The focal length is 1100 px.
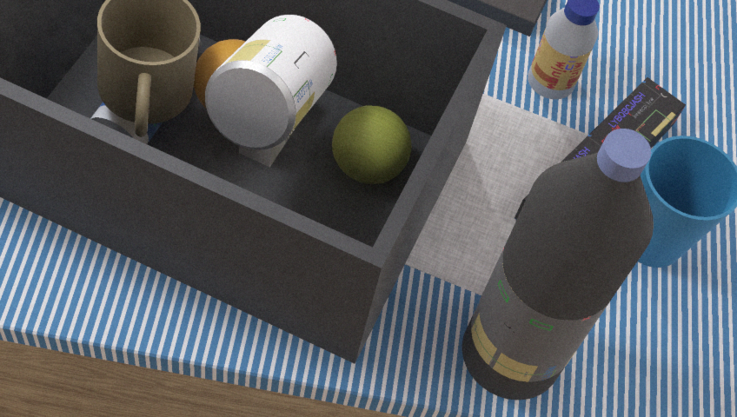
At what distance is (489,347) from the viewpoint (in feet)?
2.891

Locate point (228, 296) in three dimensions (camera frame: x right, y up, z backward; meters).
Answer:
(-0.118, -0.074, -0.930)

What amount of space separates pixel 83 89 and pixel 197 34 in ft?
0.658

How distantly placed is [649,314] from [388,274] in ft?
0.884

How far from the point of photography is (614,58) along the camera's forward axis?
1.143 m

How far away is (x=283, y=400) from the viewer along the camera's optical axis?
5.226 feet

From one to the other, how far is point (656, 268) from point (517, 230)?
28.9cm

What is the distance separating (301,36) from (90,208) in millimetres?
224

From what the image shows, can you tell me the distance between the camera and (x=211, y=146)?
1.021 m

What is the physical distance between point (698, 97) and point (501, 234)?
281 millimetres

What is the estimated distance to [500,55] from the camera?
1.126m

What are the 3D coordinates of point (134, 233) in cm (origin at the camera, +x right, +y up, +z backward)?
(-19.3, -2.0, -91.1)

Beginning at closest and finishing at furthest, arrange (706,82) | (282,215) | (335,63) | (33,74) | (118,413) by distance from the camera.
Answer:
(282,215) < (335,63) < (33,74) < (706,82) < (118,413)

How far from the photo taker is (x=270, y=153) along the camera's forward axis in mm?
997

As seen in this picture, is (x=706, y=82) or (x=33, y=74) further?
(x=706, y=82)

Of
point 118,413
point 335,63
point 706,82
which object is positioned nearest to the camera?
point 335,63

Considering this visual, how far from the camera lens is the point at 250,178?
100.8 cm

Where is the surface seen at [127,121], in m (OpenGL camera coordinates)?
(-0.211, 0.076, -0.963)

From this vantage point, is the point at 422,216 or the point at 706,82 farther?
the point at 706,82

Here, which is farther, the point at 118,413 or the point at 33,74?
the point at 118,413

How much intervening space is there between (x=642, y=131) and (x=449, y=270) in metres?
0.238

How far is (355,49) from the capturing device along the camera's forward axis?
1005 millimetres

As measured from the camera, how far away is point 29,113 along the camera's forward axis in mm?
827
